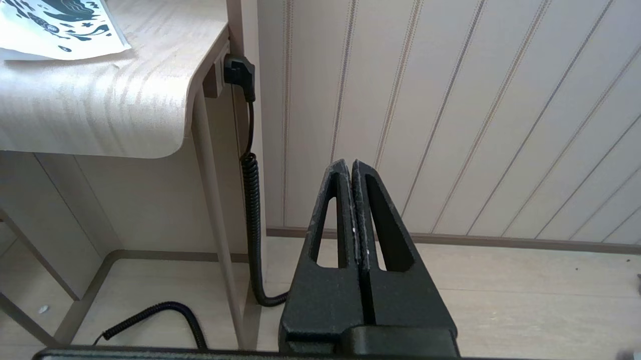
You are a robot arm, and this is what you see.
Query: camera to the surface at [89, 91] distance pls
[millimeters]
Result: 255mm
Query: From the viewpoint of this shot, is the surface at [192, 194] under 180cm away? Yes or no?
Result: Yes
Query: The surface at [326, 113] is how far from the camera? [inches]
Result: 30.4in
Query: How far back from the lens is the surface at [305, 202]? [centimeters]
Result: 97.2cm
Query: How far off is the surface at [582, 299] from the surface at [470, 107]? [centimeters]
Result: 68.0cm
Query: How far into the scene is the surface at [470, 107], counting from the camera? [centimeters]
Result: 73.9cm
